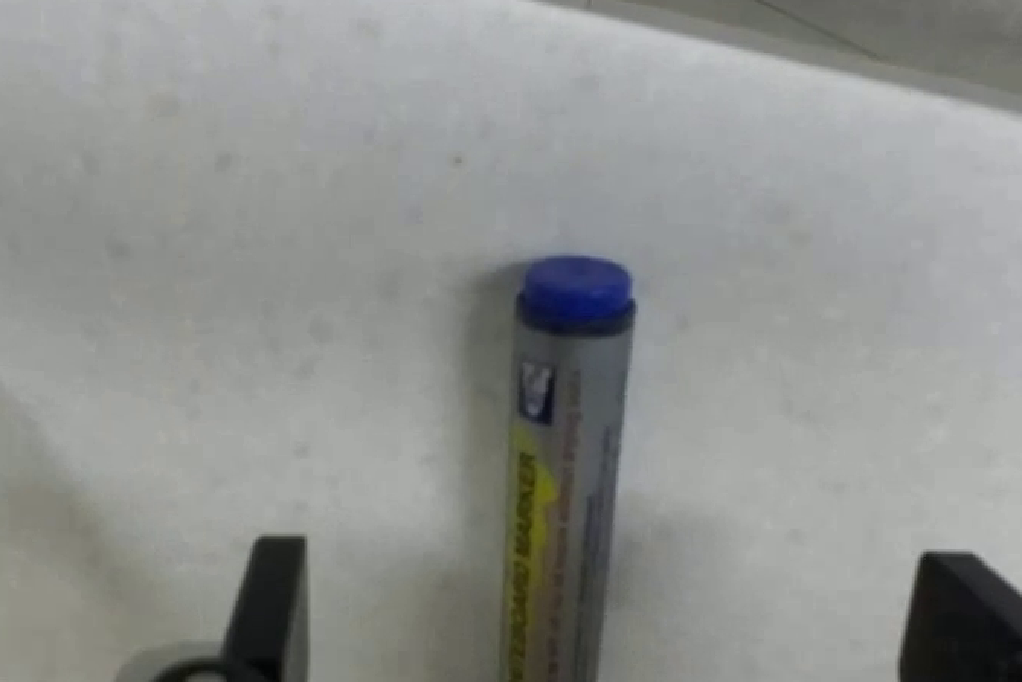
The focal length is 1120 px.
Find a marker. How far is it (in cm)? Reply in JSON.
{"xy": [577, 293], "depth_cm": 17.0}
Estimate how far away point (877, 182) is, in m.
0.174
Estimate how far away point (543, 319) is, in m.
0.172
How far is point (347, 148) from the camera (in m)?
0.179
